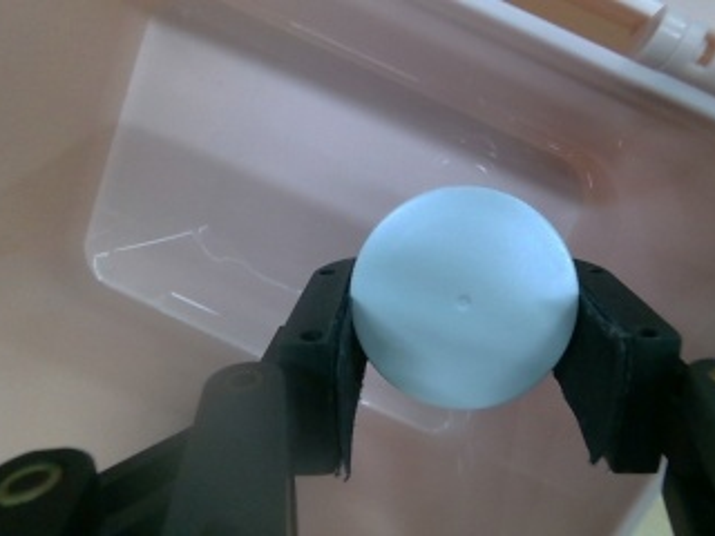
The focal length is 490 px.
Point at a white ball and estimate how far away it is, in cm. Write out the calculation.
Pixel: (463, 280)
Edge pixels: (351, 298), (577, 298)
Apparent size = 577 - 351 = 226 px
True size ≈ 4.0 cm
Distance = focal length · true size / apparent size = 490 · 4.0 / 226 = 8.7 cm
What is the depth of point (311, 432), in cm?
7.5
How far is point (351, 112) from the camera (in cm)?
20.9
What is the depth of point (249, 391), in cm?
6.6
